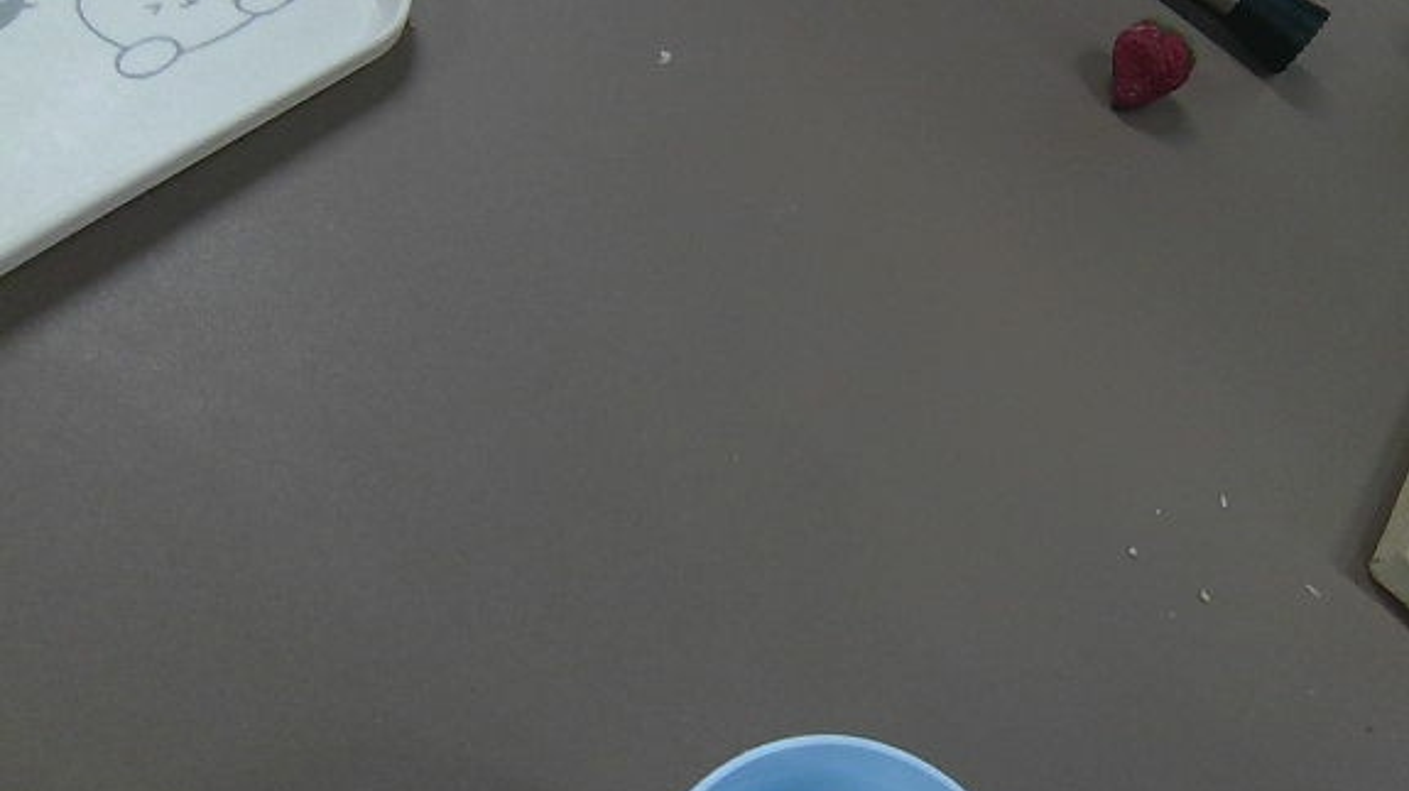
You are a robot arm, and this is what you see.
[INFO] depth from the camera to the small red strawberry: 44.6 centimetres.
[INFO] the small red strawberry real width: 3.0 centimetres.
